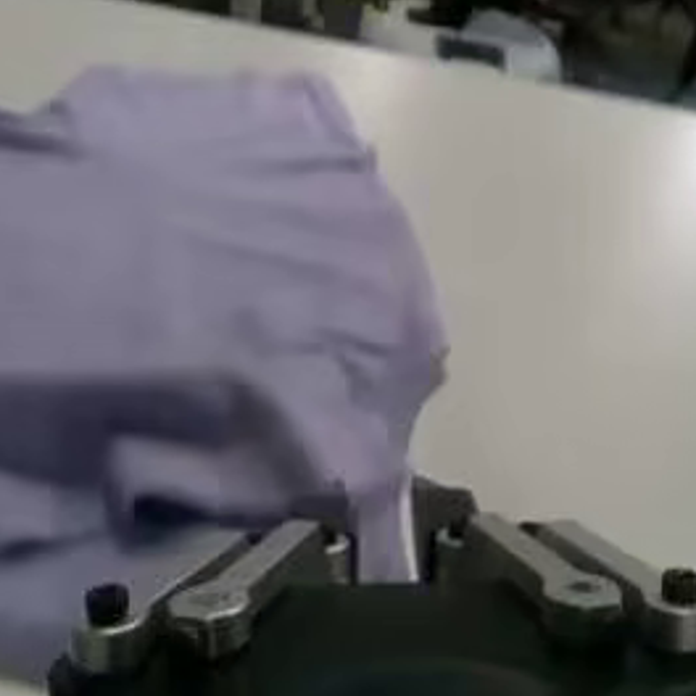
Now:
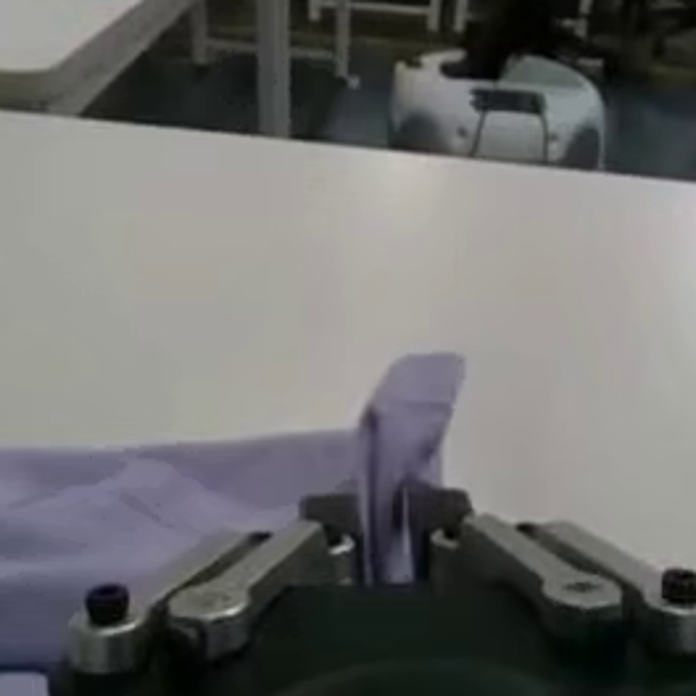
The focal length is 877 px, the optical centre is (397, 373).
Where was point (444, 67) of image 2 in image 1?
[410, 12]
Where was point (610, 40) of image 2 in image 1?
[571, 6]
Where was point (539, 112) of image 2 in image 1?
[499, 63]
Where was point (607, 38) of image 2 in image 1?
[568, 3]
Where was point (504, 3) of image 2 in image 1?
out of view
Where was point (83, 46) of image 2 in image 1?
out of view
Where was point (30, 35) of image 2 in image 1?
out of view
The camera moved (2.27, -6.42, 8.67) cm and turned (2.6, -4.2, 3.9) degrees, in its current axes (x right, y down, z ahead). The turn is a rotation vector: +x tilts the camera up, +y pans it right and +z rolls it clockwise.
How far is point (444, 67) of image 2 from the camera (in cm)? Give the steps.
Match in image 1: (410, 12)
Lens distortion: small
Corrected for the turn = (410, 12) rotated by (-2.6, 4.2, -3.9) degrees = (451, 55)
Shift in y = 55 - 67 = -12 px
Pixels from centre = 55 - 373 = -318 px
Depth = (focal length * move down - pixels from centre * move ahead) / shift = (877 * (-6.42) - (-318) * 8.67) / (-12) = (-5630.34 - (-2757.06)) / (-12) = -2873.28 / (-12) = 239.4 cm
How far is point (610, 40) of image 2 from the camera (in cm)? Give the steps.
Match in image 1: (571, 6)
Lens distortion: small
Corrected for the turn = (571, 6) rotated by (-2.6, 4.2, -3.9) degrees = (611, 33)
Shift in y = 33 - 40 = -7 px, too small to triangulate
Depth by eye ~ 341.9 cm
